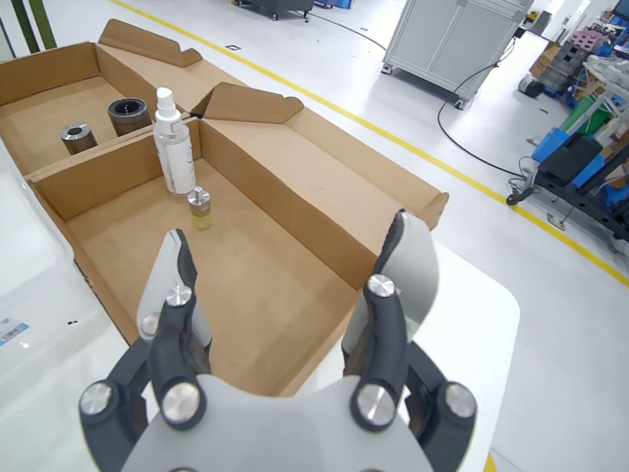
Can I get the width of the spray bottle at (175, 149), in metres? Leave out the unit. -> 0.040
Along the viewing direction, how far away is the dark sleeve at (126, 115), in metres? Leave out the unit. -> 0.342
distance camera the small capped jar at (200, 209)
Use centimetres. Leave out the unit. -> 31.0
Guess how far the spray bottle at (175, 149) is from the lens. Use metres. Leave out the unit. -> 0.304
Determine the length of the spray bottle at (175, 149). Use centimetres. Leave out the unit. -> 13.9
